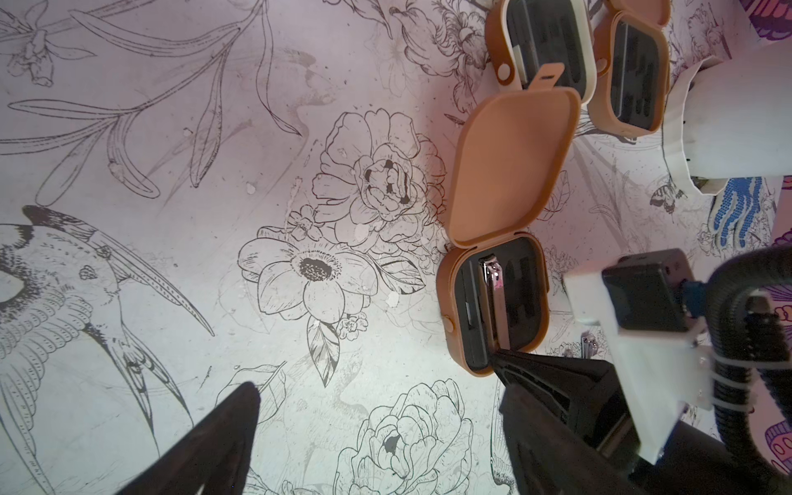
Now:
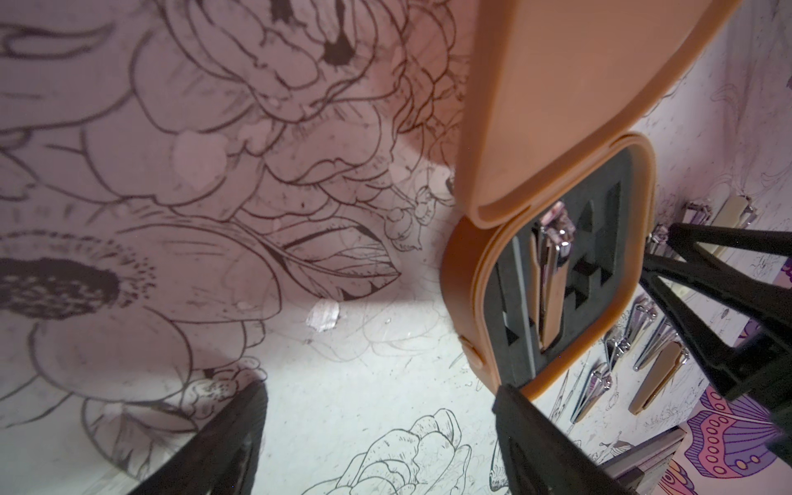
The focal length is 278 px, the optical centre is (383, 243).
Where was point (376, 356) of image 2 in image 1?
[414, 328]
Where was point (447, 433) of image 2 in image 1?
[454, 401]
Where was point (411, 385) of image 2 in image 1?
[431, 353]
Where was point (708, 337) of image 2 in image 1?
moved
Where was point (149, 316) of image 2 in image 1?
[336, 285]
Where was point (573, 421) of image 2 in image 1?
hidden
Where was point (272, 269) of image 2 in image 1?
[376, 274]
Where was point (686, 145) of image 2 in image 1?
[581, 236]
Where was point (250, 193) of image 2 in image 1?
[373, 244]
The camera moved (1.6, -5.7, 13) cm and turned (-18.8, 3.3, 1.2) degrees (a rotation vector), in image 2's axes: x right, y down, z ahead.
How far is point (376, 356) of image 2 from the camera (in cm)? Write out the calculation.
Match in image 1: (414, 328)
Lens distortion: small
With the camera's turn undone = (414, 328) rotated by (18.8, -3.3, -1.2) degrees = (398, 234)
Parallax in y = 234 - 356 = -122 px
Pixels from centre = 234 - 243 = -9 px
Depth = (focal length * move down - pixels from centre * move ahead) / parallax = (278 * (-5.7) - (-9) * 13) / (-122) = (-1584.6 - (-117)) / (-122) = -1467.6 / (-122) = 12.0 cm
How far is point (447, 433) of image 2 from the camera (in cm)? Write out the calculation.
Match in image 1: (454, 401)
Lens distortion: small, but non-square pixels can throw off triangulation
Depth ~ 15.7 cm
